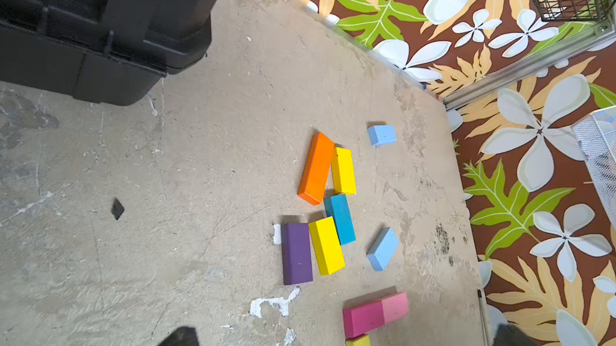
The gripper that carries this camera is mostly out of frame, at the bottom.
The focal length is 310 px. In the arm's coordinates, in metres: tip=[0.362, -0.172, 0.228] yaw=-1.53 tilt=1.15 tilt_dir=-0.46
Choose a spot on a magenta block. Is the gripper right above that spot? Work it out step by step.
Magenta block: at (362, 317)
Spot straight below the gripper: (139, 339)
Error right in the picture ~ 0.232 m
Error up in the picture ~ 0.020 m
Picture right, in the arm's axes = (cos(yaw), sin(yaw)) = (cos(-1.53), sin(-1.53)) = (0.041, -0.999)
Picture up, in the arm's axes = (-sin(yaw), cos(yaw)) = (0.999, 0.041)
Move = error right * picture right + error up * picture up = 0.232 * (0.041, -0.999) + 0.020 * (0.999, 0.041) = (0.029, -0.231) m
Goal = tip + move = (0.362, -0.172) + (0.029, -0.231) = (0.391, -0.403) m
Length of the move = sqrt(0.029**2 + (-0.231)**2) = 0.233 m
Lined up (within 0.02 m)? 0.233 >= 0.02, so no
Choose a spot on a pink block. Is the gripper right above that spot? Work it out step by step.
Pink block: at (395, 307)
Spot straight below the gripper: (139, 339)
Error right in the picture ~ 0.301 m
Error up in the picture ~ 0.034 m
Picture right, in the arm's axes = (cos(yaw), sin(yaw)) = (cos(-1.53), sin(-1.53)) = (0.041, -0.999)
Picture up, in the arm's axes = (-sin(yaw), cos(yaw)) = (0.999, 0.041)
Move = error right * picture right + error up * picture up = 0.301 * (0.041, -0.999) + 0.034 * (0.999, 0.041) = (0.046, -0.299) m
Goal = tip + move = (0.362, -0.172) + (0.046, -0.299) = (0.408, -0.471) m
Length of the move = sqrt(0.046**2 + (-0.299)**2) = 0.303 m
Lined up (within 0.02 m)? 0.303 >= 0.02, so no
